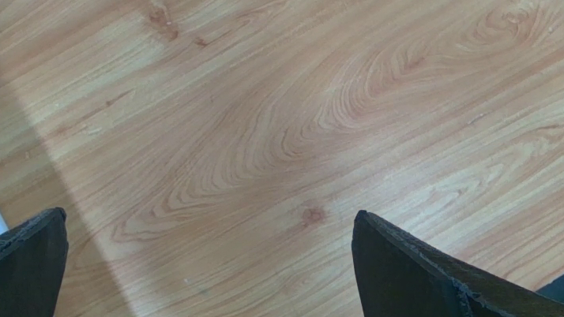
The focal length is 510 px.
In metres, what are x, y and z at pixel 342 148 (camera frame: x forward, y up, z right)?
(0.359, 0.007, 0.039)

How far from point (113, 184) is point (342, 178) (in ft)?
0.510

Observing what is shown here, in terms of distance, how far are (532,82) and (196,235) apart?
0.256 m

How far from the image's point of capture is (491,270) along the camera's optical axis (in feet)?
1.190

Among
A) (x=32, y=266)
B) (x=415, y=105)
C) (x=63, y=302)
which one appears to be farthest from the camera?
(x=415, y=105)

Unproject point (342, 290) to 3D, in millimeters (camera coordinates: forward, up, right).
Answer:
(348, -88, 39)

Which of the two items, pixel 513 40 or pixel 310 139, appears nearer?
pixel 310 139

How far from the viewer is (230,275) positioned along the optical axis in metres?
0.339

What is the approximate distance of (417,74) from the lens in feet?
1.223

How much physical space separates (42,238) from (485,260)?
31.4 centimetres

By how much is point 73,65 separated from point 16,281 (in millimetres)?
270

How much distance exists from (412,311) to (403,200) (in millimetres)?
257

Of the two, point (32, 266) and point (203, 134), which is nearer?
point (32, 266)

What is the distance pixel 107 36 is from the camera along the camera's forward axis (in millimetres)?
347

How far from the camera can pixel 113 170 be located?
13.26 inches

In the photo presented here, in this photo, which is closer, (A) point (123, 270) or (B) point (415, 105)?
(A) point (123, 270)

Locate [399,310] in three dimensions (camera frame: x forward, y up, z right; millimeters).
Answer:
(116, -33, 25)

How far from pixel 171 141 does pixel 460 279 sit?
0.271 meters

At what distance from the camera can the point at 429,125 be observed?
369mm

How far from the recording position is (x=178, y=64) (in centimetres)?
35.2

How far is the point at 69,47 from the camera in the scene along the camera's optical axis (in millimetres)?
343

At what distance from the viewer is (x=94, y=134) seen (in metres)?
0.338

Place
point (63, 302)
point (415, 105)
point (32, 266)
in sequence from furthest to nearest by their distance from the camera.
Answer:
point (415, 105), point (63, 302), point (32, 266)
